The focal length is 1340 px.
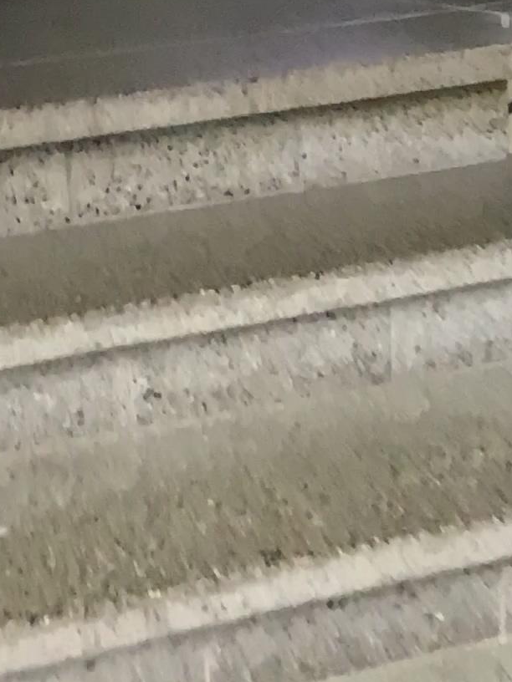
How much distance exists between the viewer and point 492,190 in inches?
66.3

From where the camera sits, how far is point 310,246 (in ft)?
5.30

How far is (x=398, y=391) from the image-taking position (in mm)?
1539

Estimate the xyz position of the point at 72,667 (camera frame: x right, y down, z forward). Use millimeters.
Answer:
(-166, 294, 1226)

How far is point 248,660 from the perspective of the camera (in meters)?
1.28

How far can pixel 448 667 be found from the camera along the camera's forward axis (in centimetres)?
133

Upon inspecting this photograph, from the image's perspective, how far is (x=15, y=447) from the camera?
4.78 ft

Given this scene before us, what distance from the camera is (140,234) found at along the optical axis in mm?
1649

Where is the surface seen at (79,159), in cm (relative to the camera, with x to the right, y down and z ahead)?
(-23, -23, 169)

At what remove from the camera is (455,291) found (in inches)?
60.0

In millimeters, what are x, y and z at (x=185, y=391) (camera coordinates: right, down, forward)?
(-79, 55, 1491)

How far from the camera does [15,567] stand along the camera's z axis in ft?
4.11
